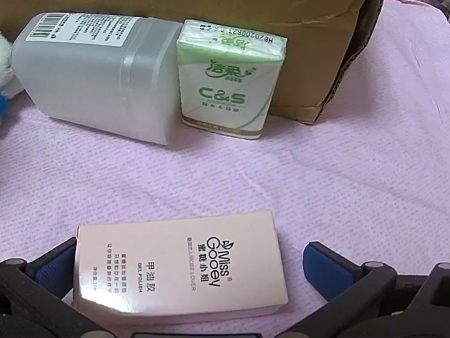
In the camera image, is it false that the green tissue pack isn't on the translucent plastic bottle at 101,74's left?
no

Sorting the green tissue pack and the translucent plastic bottle at 101,74 by pixel x in ascending order, which comes first, the green tissue pack or the translucent plastic bottle at 101,74?
the translucent plastic bottle

After a quarter turn to the right, which edge would the pink cloth at 363,150 be closer to, the bottom or top?
bottom

